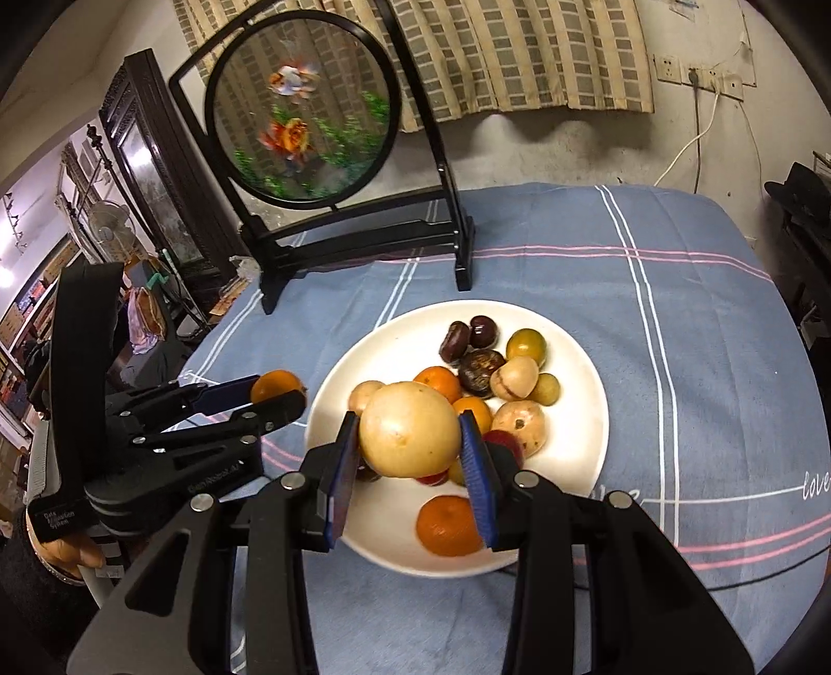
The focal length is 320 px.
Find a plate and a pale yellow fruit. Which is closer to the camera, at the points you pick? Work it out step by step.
Plate: at (386, 528), depth: about 21.6 cm
Pale yellow fruit: at (408, 436), depth: about 10.3 cm
Compare the depths: 10.3 < 21.6
Answer: pale yellow fruit
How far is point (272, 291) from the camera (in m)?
0.520
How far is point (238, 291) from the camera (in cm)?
122.6
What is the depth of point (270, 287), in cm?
51.7
